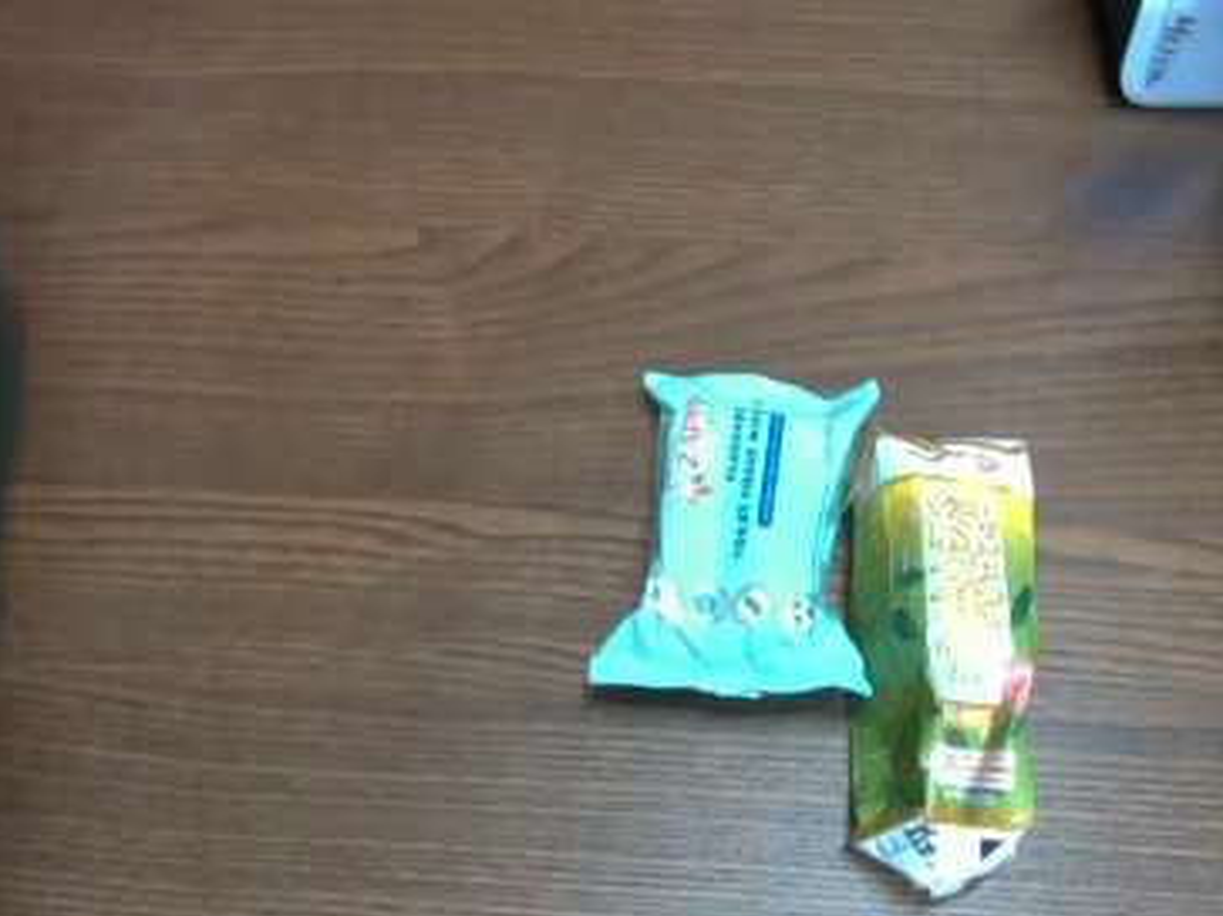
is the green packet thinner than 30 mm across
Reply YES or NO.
NO.
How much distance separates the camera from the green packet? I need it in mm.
About 320 mm.
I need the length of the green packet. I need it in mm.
About 140 mm.
